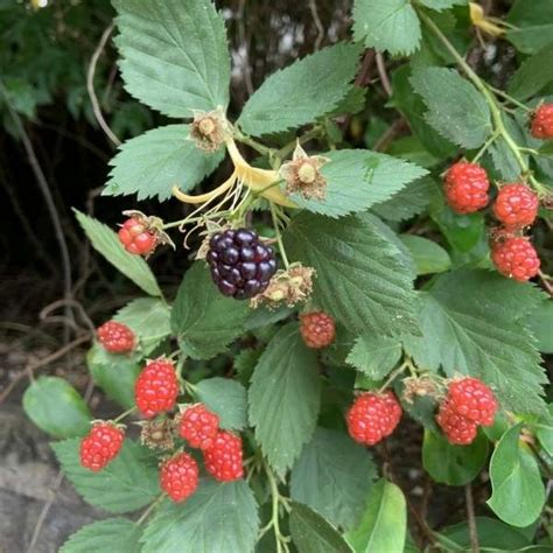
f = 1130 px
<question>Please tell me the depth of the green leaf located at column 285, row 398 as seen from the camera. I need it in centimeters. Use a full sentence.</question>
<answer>The camera's distance to the green leaf located at column 285, row 398 comes out to 38.6 cm.</answer>
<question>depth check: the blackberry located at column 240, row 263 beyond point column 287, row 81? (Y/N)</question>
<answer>N.</answer>
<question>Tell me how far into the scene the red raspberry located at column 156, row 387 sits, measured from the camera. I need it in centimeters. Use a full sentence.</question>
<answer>The red raspberry located at column 156, row 387 is at a depth of 35.4 cm.</answer>
